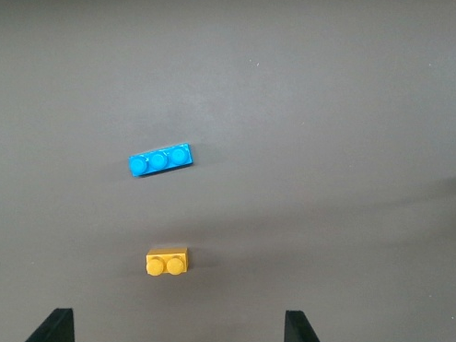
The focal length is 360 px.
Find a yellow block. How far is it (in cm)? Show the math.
Location: (162, 261)
Edges: (146, 261), (187, 261)
Span in pixels = 187 - 146 = 41 px
Real span ≈ 6.3 cm
Depth = focal length * real span / span in pixels = 360 * 6.3 / 41 = 55.3 cm
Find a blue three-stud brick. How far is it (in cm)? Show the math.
Location: (169, 158)
Edges: (130, 167), (191, 153)
Span in pixels = sqrt((191 - 130)^2 + (167 - 153)^2) = 63 px
Real span ≈ 9.5 cm
Depth = focal length * real span / span in pixels = 360 * 9.5 / 63 = 54.3 cm
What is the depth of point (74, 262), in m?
0.605
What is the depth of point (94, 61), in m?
0.574
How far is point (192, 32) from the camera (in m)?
0.566
